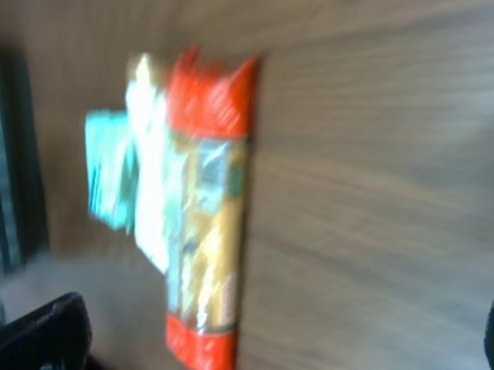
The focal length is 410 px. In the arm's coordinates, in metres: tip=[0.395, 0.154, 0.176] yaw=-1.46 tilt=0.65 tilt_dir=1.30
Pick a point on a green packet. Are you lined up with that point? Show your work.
Green packet: at (110, 153)
Where the gripper would land if lowered straight down: (467, 175)
Offset right in the image ≈ -0.337 m
Offset up in the image ≈ -0.019 m, after correcting for the viewing angle (in raw pixels, the point is above the landing spot)
Image right, in the arm's axes = (cos(yaw), sin(yaw)) = (cos(-1.46), sin(-1.46)) = (0.111, -0.994)
Image up, in the arm's axes = (-sin(yaw), cos(yaw)) = (0.994, 0.111)
Move = offset right × image right + offset up × image up = -0.337 × (0.111, -0.994) + (-0.019) × (0.994, 0.111) = (-0.056, 0.333) m
Goal = tip + move = (0.395, 0.154) + (-0.056, 0.333) = (0.339, 0.487) m
Length of the move = √((-0.056)² + 0.333²) = 0.338 m
Lined up (within 0.02 m)? 0.338 ≥ 0.02, so no
